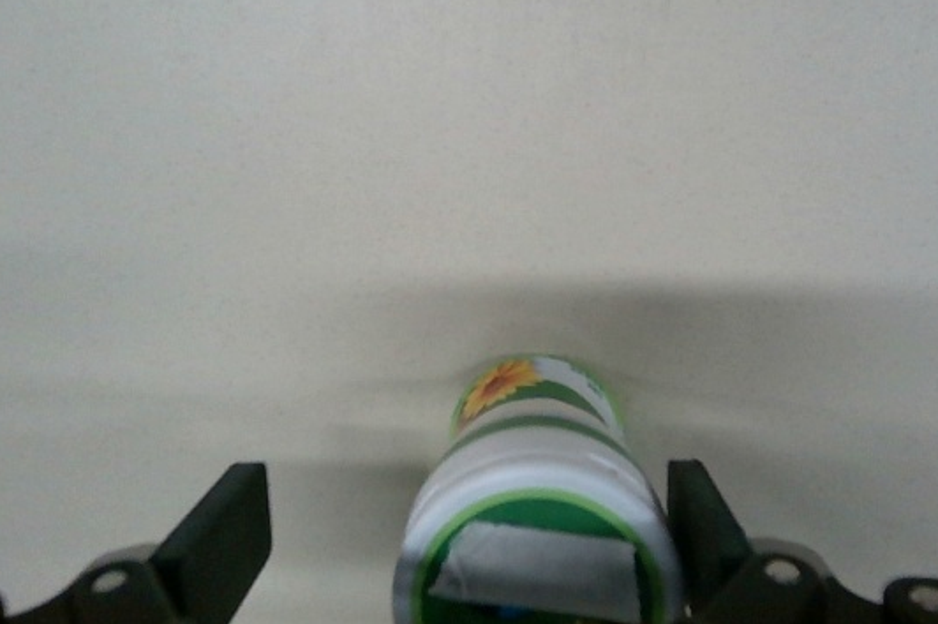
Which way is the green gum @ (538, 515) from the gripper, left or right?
Right
